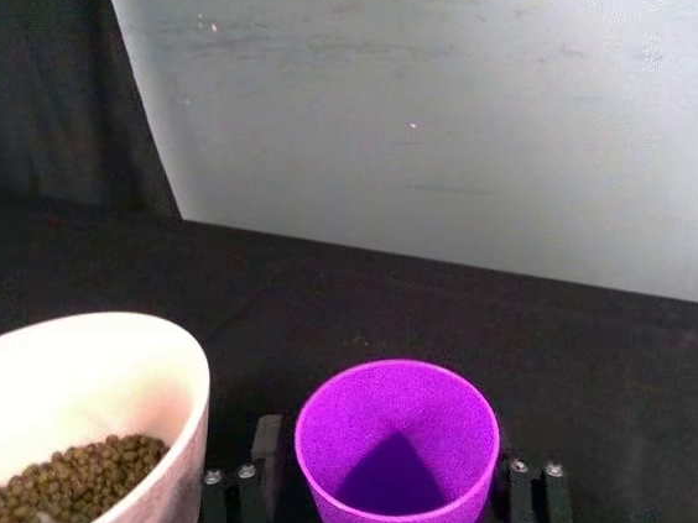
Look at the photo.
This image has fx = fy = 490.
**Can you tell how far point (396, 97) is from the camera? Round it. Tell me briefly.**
Approximately 66 cm.

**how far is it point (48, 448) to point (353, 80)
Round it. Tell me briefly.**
Around 58 cm, point to point.

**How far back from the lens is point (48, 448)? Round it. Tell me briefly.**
24 cm.

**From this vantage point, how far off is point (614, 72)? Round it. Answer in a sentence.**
I'd estimate 55 cm.

